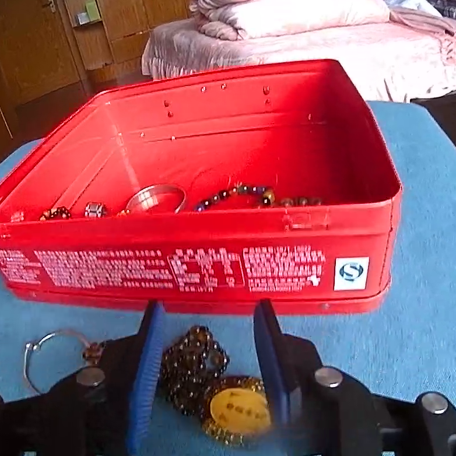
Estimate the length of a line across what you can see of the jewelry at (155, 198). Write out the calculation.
Physical size ≈ 4.4 cm
Edges: (130, 198), (185, 198)
Apparent size = 185 - 130 = 55 px
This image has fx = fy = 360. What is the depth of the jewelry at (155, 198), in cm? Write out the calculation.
Distance from the camera = focal length × physical size / apparent size = 360 × 4.4 / 55 = 28.8 cm
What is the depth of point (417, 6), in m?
1.105
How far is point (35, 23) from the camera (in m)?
3.002
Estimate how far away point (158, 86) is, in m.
0.343
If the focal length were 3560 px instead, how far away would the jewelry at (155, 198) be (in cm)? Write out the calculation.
Distance from the camera = focal length × physical size / apparent size = 3560 × 4.4 / 55 = 284.8 cm
